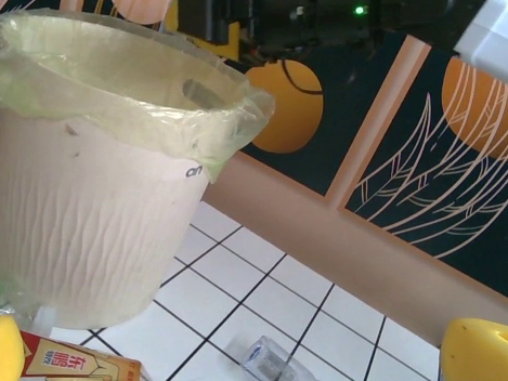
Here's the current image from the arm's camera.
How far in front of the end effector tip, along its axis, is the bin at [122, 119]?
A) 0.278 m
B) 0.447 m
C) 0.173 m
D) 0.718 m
A)
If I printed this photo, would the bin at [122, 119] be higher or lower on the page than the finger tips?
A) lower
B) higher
B)
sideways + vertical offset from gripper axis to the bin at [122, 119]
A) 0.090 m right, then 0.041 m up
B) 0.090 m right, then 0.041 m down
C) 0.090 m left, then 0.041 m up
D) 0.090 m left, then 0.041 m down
D)
